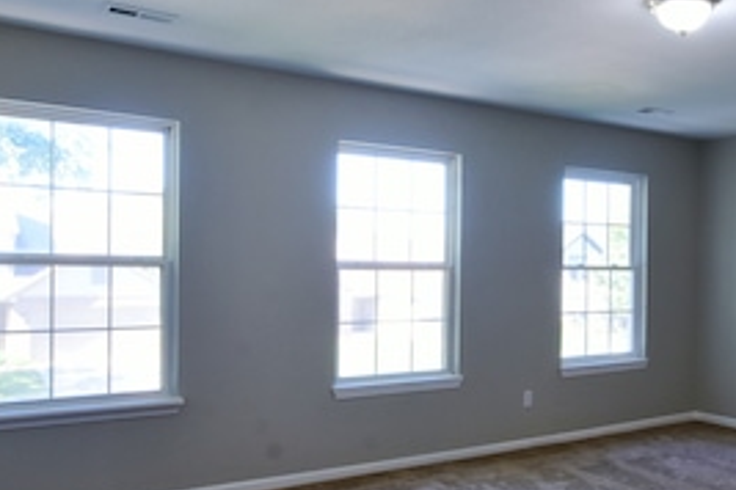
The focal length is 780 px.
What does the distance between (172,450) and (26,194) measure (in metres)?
1.52

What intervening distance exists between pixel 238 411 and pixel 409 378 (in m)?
1.16

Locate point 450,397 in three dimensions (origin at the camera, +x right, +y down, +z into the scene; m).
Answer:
(0.60, 1.06, 5.30)

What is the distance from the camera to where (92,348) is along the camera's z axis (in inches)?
171

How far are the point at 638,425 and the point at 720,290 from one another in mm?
1365

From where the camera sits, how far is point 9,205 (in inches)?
166

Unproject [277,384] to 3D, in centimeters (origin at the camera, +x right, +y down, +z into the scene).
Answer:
(-50, 84, 475)

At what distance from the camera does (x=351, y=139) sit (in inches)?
197

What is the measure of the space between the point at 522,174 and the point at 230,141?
6.97 ft

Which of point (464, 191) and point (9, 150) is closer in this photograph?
point (9, 150)

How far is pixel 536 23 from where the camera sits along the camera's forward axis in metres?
3.59

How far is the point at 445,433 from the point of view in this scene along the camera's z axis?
5277 millimetres

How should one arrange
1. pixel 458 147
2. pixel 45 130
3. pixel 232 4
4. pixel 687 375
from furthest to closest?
pixel 687 375 > pixel 458 147 > pixel 45 130 > pixel 232 4

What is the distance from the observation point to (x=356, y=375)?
5063 mm

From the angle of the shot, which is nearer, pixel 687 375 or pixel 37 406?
pixel 37 406

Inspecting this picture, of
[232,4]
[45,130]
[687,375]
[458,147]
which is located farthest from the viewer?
[687,375]

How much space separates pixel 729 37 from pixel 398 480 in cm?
318

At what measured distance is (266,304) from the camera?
4.74 meters

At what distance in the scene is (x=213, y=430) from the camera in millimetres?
4570

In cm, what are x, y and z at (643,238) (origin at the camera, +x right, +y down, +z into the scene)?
(232, -5, 623)

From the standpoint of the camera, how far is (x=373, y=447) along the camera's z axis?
504cm

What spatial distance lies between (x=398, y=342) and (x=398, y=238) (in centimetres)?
70

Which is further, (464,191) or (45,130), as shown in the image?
(464,191)
